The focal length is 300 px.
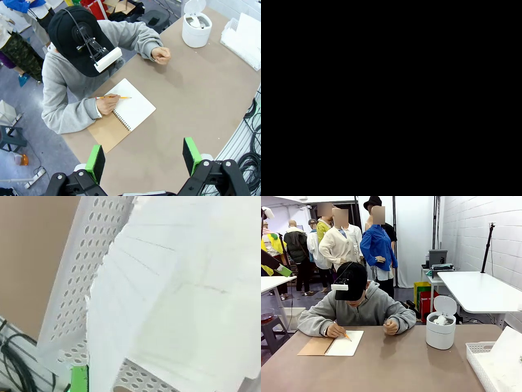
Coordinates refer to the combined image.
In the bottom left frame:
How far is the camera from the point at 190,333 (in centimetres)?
28.9

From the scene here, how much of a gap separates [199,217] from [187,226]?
0.047ft

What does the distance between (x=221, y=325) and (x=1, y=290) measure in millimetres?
276

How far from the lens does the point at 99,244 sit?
278mm

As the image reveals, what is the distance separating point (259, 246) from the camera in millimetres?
251

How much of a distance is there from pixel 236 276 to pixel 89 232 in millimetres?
135

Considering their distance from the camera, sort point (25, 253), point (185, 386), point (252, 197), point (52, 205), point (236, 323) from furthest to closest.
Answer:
point (25, 253) > point (52, 205) > point (185, 386) > point (236, 323) > point (252, 197)

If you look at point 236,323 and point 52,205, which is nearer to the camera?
point 236,323

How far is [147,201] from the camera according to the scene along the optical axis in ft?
0.895

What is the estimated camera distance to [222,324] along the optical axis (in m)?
0.276

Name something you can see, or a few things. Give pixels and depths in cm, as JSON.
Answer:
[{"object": "white perforated basket", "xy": [72, 276], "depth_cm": 25.9}]

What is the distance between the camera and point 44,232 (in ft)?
1.102

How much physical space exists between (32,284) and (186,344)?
19.4 cm

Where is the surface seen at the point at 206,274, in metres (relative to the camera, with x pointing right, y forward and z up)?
(0.070, 0.274, 0.018)

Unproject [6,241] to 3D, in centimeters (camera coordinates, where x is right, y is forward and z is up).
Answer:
(-15.5, 35.9, 6.8)

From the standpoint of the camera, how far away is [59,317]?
0.888 feet

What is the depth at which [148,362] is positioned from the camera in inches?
12.18

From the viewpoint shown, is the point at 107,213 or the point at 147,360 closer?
the point at 107,213
